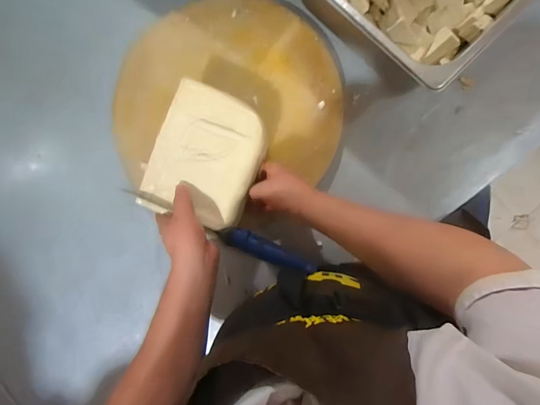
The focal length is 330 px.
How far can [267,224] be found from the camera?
0.584 metres

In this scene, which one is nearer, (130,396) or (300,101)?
(130,396)

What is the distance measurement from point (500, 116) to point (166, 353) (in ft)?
1.991

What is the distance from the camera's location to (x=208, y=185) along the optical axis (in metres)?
0.482

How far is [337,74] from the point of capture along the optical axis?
1.784ft

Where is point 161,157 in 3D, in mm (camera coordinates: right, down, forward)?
(-160, -66, 489)

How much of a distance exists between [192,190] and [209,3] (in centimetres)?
32.7

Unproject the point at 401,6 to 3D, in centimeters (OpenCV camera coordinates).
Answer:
(18.8, -27.8, 47.7)

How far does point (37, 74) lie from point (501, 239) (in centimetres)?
145.2

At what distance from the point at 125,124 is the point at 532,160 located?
134.3 centimetres

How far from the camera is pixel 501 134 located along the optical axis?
533 millimetres

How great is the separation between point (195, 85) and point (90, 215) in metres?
0.333

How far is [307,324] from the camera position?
309mm

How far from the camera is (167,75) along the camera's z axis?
58.3cm

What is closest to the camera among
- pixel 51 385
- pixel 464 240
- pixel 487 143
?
pixel 464 240

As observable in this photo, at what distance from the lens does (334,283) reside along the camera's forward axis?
1.270ft

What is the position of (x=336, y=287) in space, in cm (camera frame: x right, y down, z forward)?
(7.6, 9.8, 37.6)

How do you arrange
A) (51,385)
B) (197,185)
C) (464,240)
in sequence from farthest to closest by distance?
(51,385)
(197,185)
(464,240)

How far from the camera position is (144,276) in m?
0.657

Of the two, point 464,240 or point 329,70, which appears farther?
point 329,70

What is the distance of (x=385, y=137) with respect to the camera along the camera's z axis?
564 mm

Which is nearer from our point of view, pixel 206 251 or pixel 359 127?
pixel 206 251

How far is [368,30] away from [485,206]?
1.215 ft
